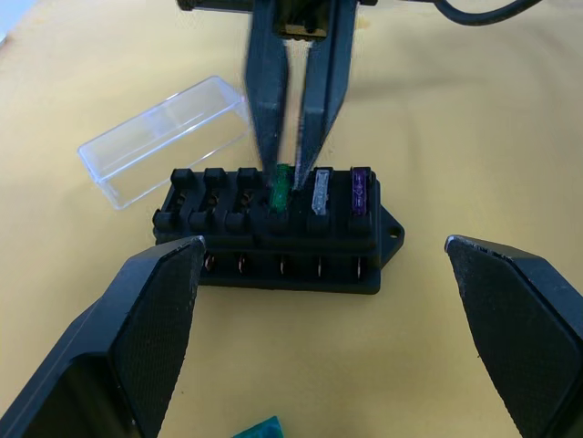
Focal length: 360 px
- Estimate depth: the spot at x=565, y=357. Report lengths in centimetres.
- 5.9 centimetres.
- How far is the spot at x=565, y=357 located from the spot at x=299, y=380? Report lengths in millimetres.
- Roughly 98 millimetres in a straight line.
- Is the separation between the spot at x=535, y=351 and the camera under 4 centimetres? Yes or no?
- no
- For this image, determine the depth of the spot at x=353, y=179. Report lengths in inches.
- I'd say 5.7 inches.
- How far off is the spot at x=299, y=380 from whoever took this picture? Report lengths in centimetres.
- Depth: 13.7 centimetres.
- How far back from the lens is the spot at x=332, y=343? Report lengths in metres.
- Approximately 0.144 metres.
